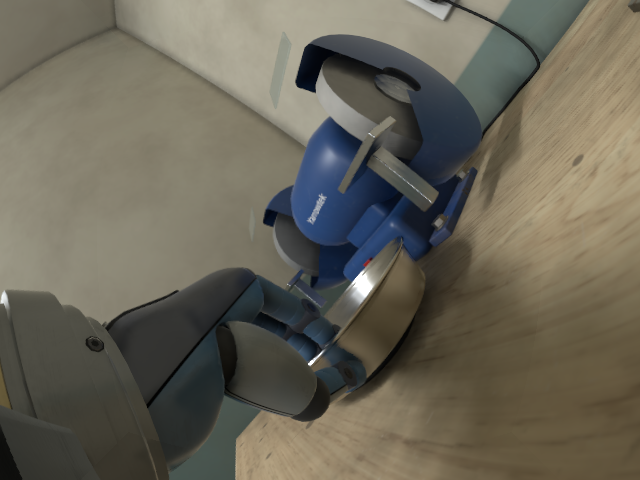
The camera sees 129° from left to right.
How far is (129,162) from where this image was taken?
0.61 metres

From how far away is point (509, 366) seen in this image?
0.233ft

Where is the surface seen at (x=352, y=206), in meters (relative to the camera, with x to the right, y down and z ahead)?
(0.036, -0.037, 0.309)

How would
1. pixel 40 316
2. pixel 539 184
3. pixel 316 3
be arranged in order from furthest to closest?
pixel 316 3 → pixel 539 184 → pixel 40 316

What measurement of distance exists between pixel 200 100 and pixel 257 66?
0.23m

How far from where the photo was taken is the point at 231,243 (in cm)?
59.5

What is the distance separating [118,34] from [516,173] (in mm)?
1669

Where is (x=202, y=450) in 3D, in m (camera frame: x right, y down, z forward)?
(-0.214, 0.383, 0.386)

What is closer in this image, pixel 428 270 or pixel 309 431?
pixel 309 431

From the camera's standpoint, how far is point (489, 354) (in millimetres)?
85

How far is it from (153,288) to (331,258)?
36.5cm

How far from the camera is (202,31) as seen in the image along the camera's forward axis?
0.69 m

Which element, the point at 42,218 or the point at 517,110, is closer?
the point at 517,110

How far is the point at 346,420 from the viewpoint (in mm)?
145

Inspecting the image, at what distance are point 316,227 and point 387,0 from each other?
454 millimetres

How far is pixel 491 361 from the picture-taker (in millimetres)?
81

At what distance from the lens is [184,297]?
0.257 ft

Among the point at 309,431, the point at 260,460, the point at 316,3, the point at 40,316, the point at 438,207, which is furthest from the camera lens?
the point at 316,3

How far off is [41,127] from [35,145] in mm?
91

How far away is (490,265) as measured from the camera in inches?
5.25

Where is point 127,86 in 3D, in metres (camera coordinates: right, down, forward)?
(-0.678, -0.541, 0.736)

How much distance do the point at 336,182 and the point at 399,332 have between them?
184 millimetres

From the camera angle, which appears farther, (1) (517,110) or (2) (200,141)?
(2) (200,141)
